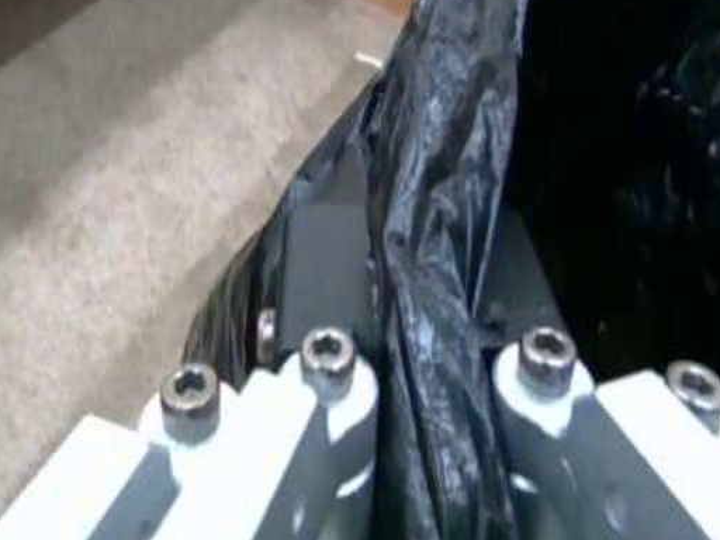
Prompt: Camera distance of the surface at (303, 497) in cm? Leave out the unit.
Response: 8.3

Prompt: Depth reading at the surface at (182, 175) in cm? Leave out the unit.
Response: 67.0

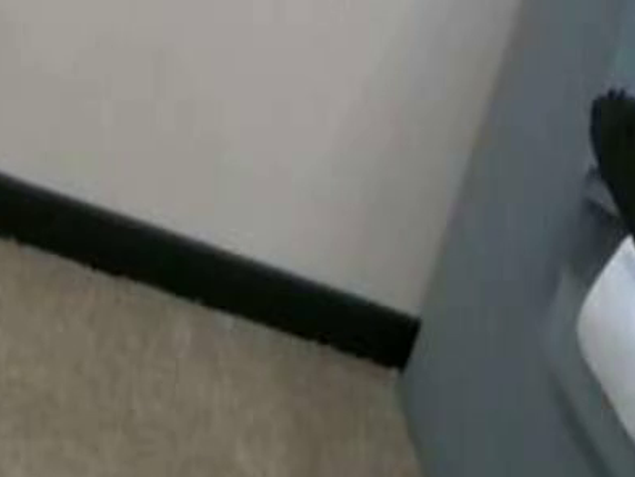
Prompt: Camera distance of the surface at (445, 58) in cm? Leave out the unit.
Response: 76.9

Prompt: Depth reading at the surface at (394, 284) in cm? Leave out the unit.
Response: 84.3

